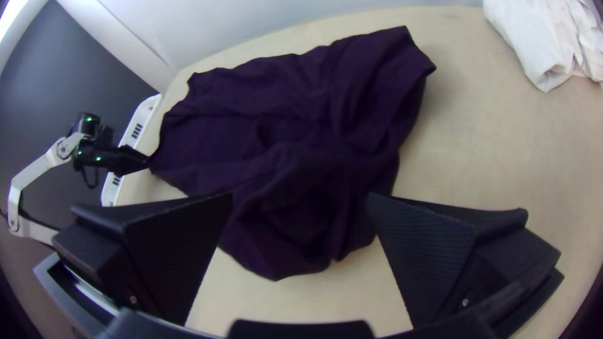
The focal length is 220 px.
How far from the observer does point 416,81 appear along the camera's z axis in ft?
0.586

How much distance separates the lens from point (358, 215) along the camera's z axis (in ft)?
0.534

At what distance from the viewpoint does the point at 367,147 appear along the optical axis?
18.7 centimetres

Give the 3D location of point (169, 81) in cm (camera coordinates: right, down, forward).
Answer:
(-87.2, -41.4, 119.1)

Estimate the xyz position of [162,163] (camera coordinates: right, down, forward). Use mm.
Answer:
(-327, 46, 428)

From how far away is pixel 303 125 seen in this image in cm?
26.1

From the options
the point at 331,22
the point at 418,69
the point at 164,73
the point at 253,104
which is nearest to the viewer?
the point at 418,69

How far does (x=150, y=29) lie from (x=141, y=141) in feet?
1.845

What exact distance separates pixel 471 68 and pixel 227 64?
52.1 centimetres

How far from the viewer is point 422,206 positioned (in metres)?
0.064

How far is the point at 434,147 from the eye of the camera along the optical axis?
187 millimetres

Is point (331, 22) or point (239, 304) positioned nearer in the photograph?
point (239, 304)

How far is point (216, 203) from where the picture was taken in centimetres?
8.4

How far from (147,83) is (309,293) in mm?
1810

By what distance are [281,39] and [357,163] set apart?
14.32 inches

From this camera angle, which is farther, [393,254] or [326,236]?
[326,236]

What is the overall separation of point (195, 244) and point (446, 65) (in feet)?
0.996

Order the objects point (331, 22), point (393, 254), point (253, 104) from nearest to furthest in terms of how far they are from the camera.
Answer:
point (393, 254) → point (253, 104) → point (331, 22)

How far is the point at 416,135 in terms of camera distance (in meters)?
0.203

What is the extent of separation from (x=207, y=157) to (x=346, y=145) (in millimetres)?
258

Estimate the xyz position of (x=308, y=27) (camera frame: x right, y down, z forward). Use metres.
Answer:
(0.014, -0.242, 0.405)

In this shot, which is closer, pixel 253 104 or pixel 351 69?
pixel 351 69

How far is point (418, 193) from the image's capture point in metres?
0.177
